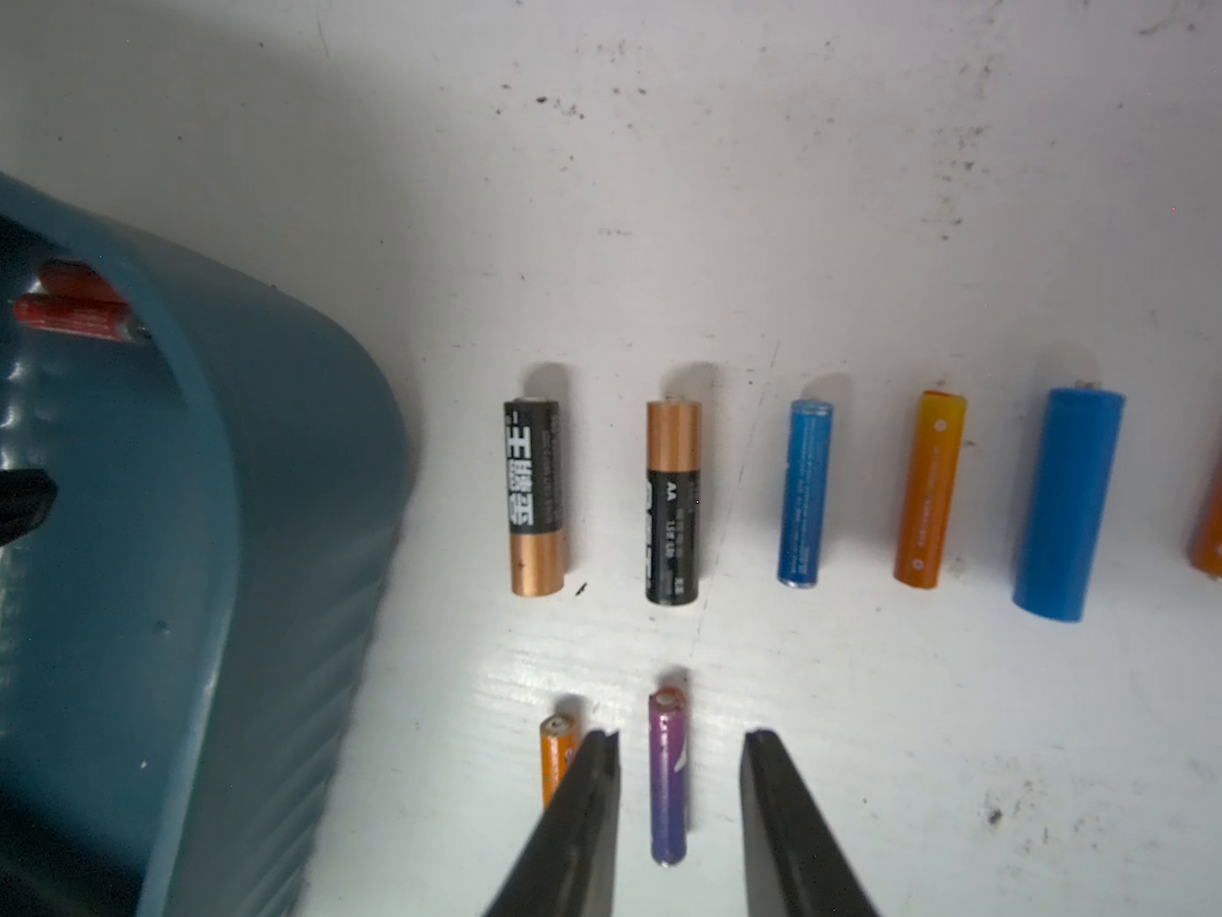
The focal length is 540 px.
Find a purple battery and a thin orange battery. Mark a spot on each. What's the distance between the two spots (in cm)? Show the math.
Purple battery: at (668, 702), depth: about 14.9 cm
Thin orange battery: at (556, 731), depth: about 15.1 cm
Gap in the image plane: about 3.3 cm
Depth gap = 15.1 - 14.9 = 0.2 cm
Distance = sqrt(gap in the image plane^2 + depth gap^2) = sqrt(3.3^2 + 0.2^2) = 3.3 cm
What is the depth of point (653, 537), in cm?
13.5
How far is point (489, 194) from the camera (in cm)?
14.4
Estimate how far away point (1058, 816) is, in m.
0.14
